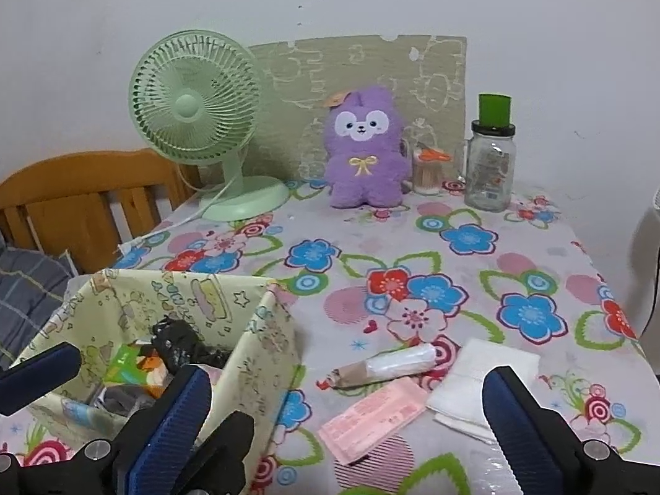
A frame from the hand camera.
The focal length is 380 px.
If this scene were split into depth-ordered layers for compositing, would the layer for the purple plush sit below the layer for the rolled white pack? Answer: Yes.
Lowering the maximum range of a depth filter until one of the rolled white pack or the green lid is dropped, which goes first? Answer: The green lid.
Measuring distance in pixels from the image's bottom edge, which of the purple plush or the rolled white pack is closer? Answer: The rolled white pack.
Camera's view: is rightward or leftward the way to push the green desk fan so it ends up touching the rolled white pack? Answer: Rightward.
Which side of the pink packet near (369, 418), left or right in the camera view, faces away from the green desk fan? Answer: Right.
